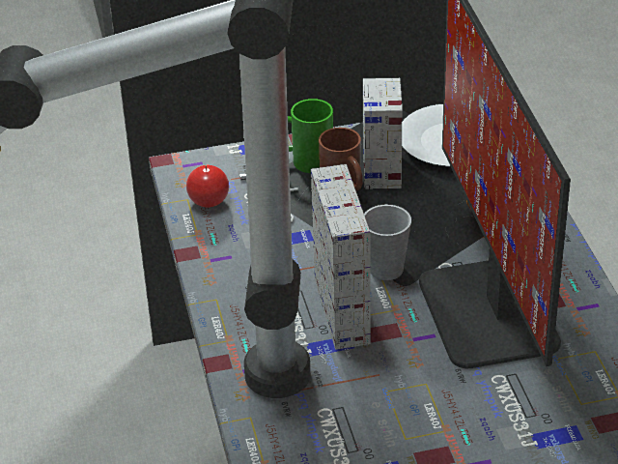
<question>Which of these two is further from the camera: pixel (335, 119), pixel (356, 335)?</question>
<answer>Pixel (335, 119)</answer>
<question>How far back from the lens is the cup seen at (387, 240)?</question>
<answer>Roughly 233 cm</answer>
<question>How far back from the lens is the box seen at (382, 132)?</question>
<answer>Roughly 251 cm</answer>
